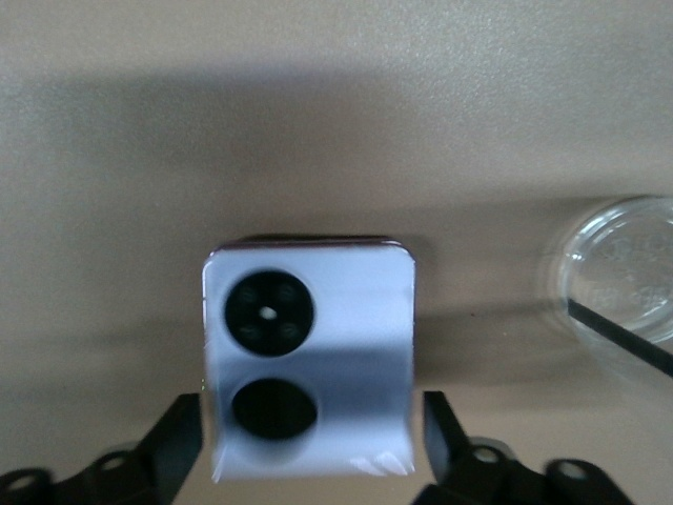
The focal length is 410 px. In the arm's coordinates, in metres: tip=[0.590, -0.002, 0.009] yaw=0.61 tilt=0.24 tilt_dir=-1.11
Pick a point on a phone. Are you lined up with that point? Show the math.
Phone: at (309, 357)
Spot straight below the gripper: (312, 402)
Error right in the picture ~ 0.001 m
Error up in the picture ~ 0.027 m
Picture right, in the arm's axes = (cos(yaw), sin(yaw)) = (cos(0.61), sin(0.61)) = (0.820, 0.573)
Picture up, in the arm's axes = (-sin(yaw), cos(yaw)) = (-0.573, 0.820)
Move = error right * picture right + error up * picture up = 0.001 * (0.820, 0.573) + 0.027 * (-0.573, 0.820) = (-0.015, 0.023) m
Target = tip + move = (0.590, -0.002) + (-0.015, 0.023) = (0.575, 0.021) m
Length of the move = sqrt((-0.015)**2 + 0.023**2) = 0.027 m
Lined up (within 0.02 m)? 0.027 >= 0.02, so no
